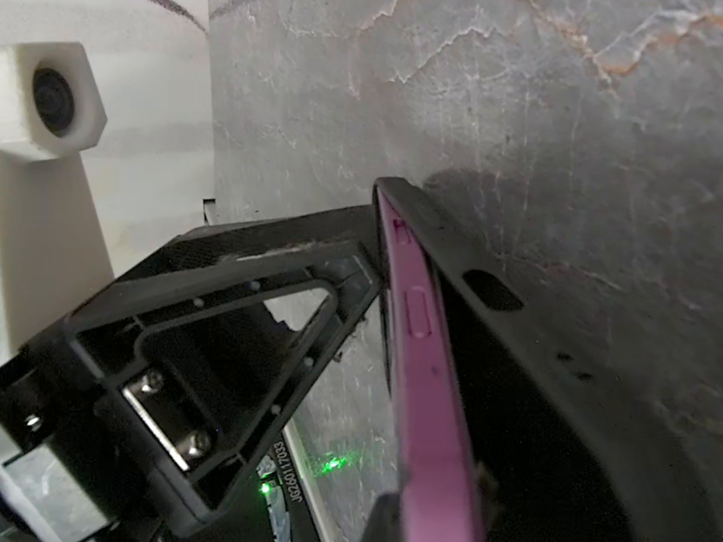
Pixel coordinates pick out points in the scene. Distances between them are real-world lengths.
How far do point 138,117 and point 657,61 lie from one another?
0.540m

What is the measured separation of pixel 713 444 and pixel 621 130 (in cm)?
5.4

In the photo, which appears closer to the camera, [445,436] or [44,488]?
[445,436]

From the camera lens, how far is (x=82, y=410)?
0.177 m

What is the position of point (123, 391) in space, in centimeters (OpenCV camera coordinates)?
(-6.1, 2.9, 17.2)

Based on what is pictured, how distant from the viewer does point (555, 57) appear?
117 mm

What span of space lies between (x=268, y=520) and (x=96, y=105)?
0.270 metres

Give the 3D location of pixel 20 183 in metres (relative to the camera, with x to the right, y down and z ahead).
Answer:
(-0.097, -0.025, 0.185)

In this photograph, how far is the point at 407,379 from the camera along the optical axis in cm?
8.4

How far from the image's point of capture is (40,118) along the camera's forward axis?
0.182m

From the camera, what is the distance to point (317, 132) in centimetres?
27.3

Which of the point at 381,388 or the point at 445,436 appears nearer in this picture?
the point at 445,436

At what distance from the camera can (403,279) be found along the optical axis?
0.115 metres

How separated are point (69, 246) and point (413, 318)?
14.7cm

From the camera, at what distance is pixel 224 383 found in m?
0.192

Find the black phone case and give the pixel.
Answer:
(577, 460)

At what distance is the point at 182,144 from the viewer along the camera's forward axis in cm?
58.8

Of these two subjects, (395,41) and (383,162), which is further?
(383,162)
